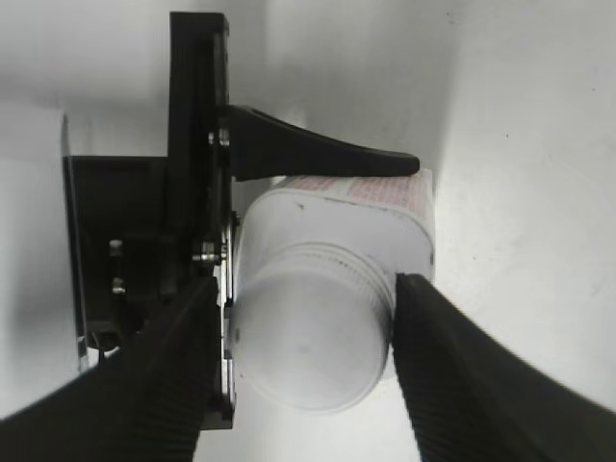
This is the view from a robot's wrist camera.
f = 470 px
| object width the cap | 0.038 m. |
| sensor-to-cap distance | 0.112 m. |
